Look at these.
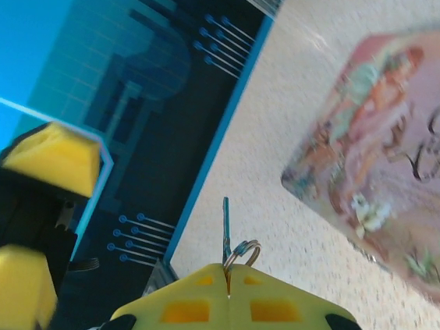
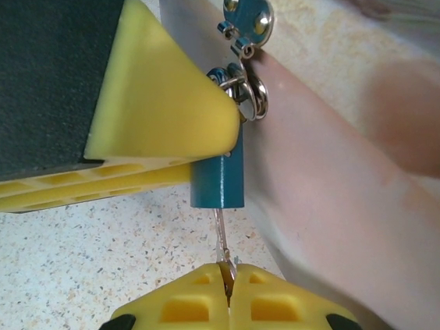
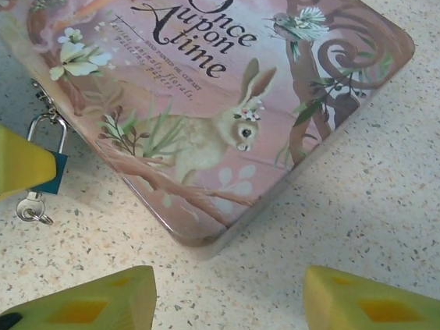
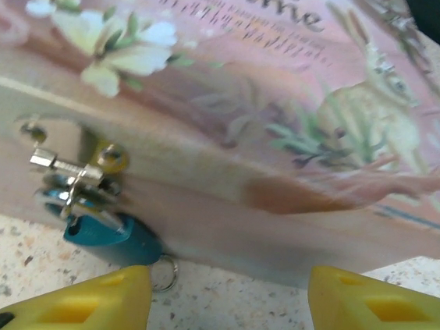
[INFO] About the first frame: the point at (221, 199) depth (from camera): 623 mm
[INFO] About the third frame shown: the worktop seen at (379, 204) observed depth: 225 mm
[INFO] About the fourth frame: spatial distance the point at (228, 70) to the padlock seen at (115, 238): 62 mm
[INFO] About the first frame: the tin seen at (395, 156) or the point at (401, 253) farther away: The tin seen at (395, 156)
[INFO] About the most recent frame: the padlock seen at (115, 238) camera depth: 96 mm
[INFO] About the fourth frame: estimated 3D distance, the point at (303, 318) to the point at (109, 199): 112 mm
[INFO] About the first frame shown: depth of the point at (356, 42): 452 mm
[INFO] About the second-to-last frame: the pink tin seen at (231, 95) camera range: 158 mm
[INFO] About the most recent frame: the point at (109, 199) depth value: 86 mm
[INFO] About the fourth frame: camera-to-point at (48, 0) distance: 71 mm
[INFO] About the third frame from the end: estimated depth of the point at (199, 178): 85 mm
